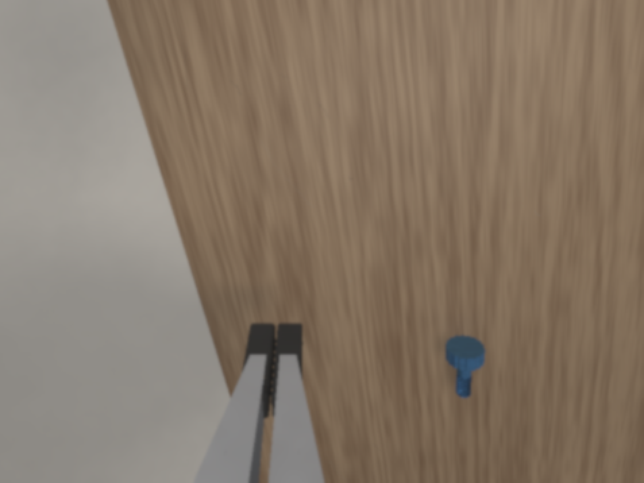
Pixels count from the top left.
Operator: how much distance between gripper fingers and the bolt
Tell me briefly.
Robot: The bolt lies roughly 75 millimetres from the fingertips.
Operator: aim check on the surface at 334,60, tolerance 35 millimetres
Yes or no?
Robot: No
Operator: State the distance between the gripper fingertips and the surface at 54,97. Tell me briefly.
Robot: Distance from the fingertips to the surface at 54,97: 109 millimetres.
Operator: gripper to the surface at 428,231 move?? left right up down fwd back
Use a full sentence.
Robot: The fingertips will meet the surface at 428,231 after a gripper-frame move of 54 millimetres right, 22 millimetres up and 30 millimetres forward.
